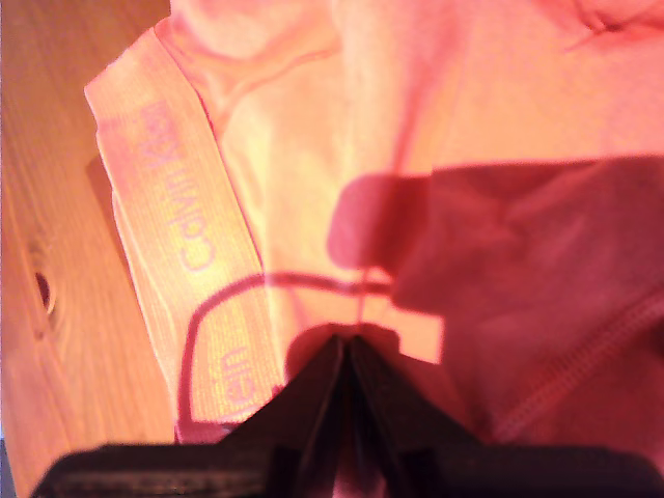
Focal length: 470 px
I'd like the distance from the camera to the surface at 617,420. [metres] Looks like 0.102 metres.
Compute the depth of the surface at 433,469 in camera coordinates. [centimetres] 5.6 centimetres, roughly.
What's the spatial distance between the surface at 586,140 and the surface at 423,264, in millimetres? 49 millimetres or so.
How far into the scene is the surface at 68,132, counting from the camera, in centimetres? 20.8 centimetres.
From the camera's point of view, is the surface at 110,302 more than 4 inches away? Yes
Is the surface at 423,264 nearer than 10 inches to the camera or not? Yes
